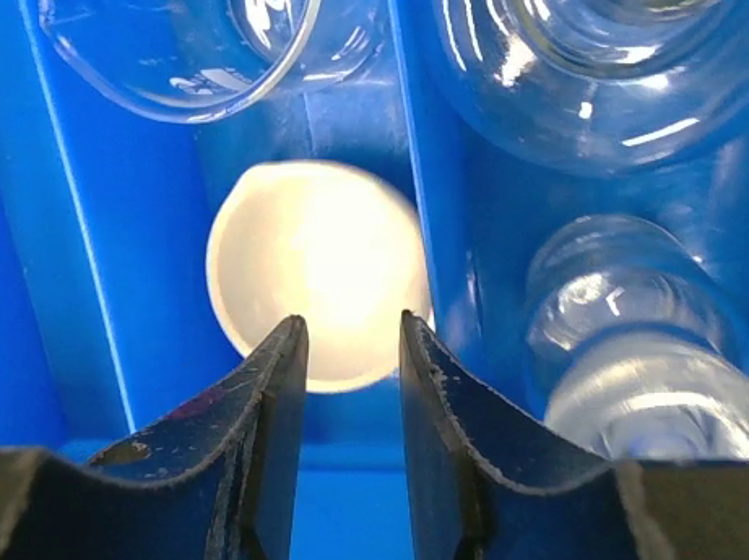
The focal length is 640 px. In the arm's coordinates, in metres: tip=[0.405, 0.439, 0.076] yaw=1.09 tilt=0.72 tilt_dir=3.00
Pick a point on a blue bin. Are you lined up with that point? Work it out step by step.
Blue bin: at (31, 219)
Where the gripper would land if it went straight down: (377, 300)
Offset right in the image ≈ -0.133 m
Offset up in the image ≈ 0.011 m
Image right, in the arm's axes = (cos(yaw), sin(yaw)) = (cos(1.09), sin(1.09)) = (0.462, 0.887)
Image up, in the arm's axes = (-sin(yaw), cos(yaw)) = (-0.887, 0.462)
Move = offset right × image right + offset up × image up = -0.133 × (0.462, 0.887) + 0.011 × (-0.887, 0.462) = (-0.071, -0.113) m
Goal = tip + move = (0.405, 0.439) + (-0.071, -0.113) = (0.334, 0.326) m
Distance to move = √((-0.071)² + (-0.113)²) = 0.133 m
Lined up (within 0.02 m)? 0.133 ≥ 0.02, so no
